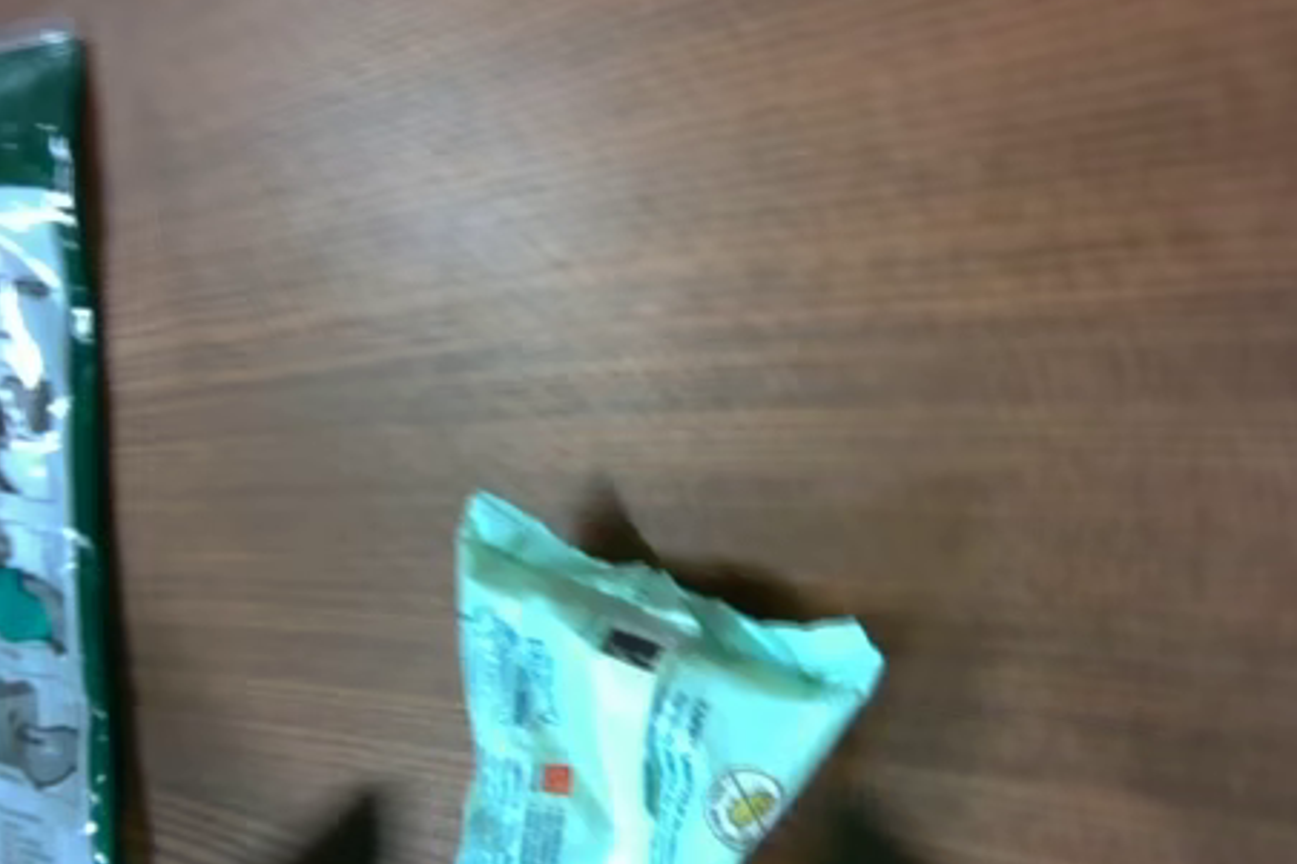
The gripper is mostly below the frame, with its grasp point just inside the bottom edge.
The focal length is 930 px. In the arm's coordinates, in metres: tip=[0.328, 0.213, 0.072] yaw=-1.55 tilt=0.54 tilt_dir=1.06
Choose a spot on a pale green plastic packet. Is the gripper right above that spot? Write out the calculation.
Pale green plastic packet: at (661, 707)
Going straight down, the gripper lands at: (790, 644)
Gap right in the image ≈ -0.015 m
Gap up in the image ≈ -0.008 m
Image right, in the arm's axes = (cos(yaw), sin(yaw)) = (cos(-1.55), sin(-1.55)) = (0.021, -1.000)
Image up, in the arm's axes = (-sin(yaw), cos(yaw)) = (1.000, 0.021)
Move = gap right · image right + gap up · image up = -0.015 · (0.021, -1.000) + (-0.008) · (1.000, 0.021) = (-0.008, 0.015) m
Target = tip + move = (0.328, 0.213) + (-0.008, 0.015) = (0.320, 0.228) m
Length of the move = √((-0.008)² + 0.015²) = 0.017 m
Lined up (within 0.02 m)? 0.017 < 0.02, so yes
